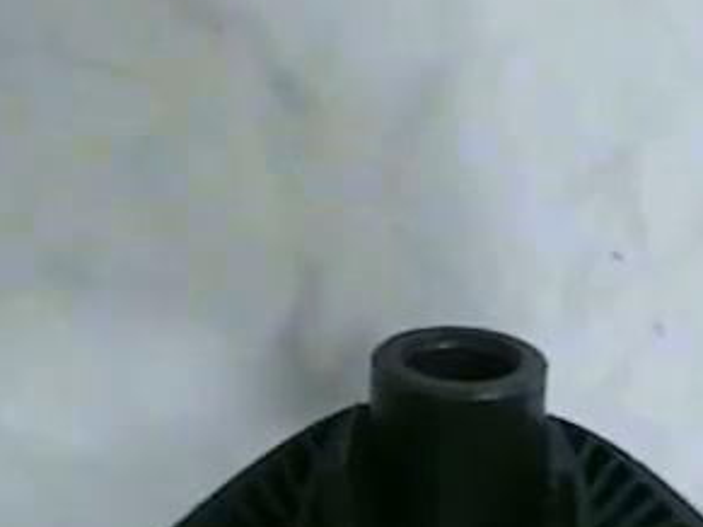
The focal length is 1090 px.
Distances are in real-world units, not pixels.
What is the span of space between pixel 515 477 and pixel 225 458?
0.05 metres

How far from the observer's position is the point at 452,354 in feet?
0.40

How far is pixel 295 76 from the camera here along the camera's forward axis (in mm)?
133

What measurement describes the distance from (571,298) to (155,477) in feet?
0.20

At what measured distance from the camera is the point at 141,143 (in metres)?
0.14

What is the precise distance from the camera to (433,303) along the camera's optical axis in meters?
0.14

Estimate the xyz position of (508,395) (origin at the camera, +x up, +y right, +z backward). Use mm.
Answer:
(-13, 16, -110)

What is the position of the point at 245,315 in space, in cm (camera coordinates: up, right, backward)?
(-0.7, -1.3, -14.1)

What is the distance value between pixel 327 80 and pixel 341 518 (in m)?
0.05

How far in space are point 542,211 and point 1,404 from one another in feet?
0.24

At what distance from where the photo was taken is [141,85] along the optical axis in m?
0.14

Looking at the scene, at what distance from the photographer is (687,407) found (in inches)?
5.46

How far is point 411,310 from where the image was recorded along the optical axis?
139 millimetres

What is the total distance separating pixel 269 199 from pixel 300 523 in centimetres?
4.4

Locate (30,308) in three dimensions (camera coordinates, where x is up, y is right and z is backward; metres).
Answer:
(-0.006, -0.040, -0.143)

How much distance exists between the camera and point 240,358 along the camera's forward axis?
0.14 m

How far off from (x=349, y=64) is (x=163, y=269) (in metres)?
0.04

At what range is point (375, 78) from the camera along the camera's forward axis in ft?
0.43
